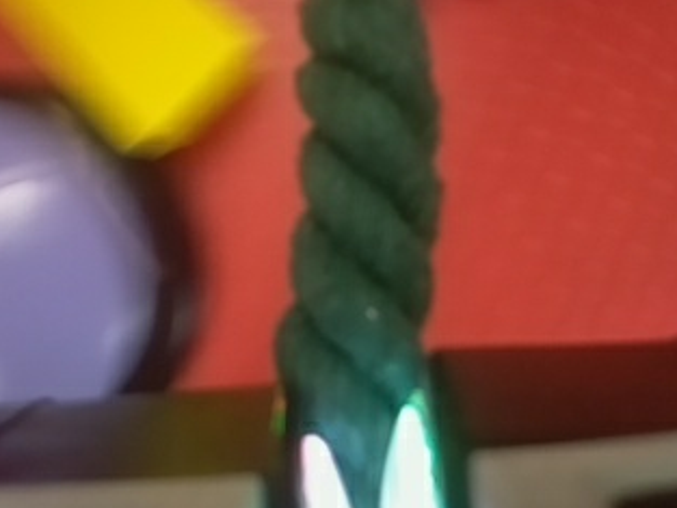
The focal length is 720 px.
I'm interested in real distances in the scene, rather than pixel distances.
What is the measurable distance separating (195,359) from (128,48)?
6.9cm

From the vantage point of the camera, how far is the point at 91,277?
0.131 m

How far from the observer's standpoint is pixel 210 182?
160 millimetres

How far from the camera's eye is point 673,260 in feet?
0.539

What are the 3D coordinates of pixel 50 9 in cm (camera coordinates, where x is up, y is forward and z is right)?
(4.9, 14.0, -5.8)

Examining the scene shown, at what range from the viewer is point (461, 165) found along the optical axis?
0.527 ft

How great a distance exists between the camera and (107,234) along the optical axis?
13.0 centimetres

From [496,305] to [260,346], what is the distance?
55mm

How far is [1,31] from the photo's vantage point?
156mm

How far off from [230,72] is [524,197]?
0.072 metres

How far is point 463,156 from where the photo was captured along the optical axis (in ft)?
0.526

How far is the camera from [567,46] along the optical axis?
0.158m

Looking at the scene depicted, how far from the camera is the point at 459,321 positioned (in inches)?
6.47

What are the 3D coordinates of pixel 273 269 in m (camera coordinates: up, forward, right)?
(-0.003, 0.162, -0.015)

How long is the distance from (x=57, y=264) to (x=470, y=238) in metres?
0.087

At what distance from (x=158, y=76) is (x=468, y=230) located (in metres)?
0.075

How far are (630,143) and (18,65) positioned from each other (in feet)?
0.460

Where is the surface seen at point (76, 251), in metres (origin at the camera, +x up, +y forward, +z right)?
(0.000, 0.130, -0.047)
